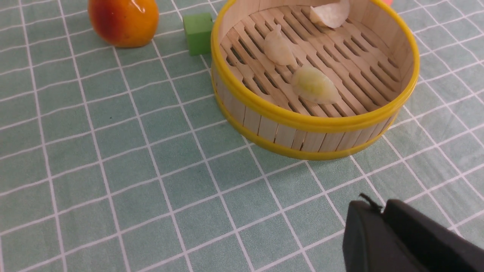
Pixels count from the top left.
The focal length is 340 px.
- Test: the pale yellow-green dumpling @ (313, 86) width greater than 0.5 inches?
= yes
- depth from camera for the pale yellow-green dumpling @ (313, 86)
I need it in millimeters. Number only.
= 354
